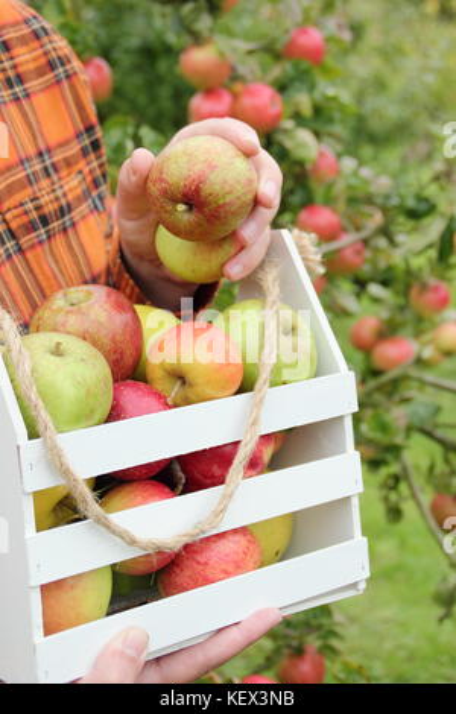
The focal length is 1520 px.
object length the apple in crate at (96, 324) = 76 mm
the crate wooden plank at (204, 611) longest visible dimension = 233 mm
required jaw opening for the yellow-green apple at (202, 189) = 75 mm
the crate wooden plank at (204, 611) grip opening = 28 mm
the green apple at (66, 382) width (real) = 74 mm
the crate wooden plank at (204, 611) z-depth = 1026 mm
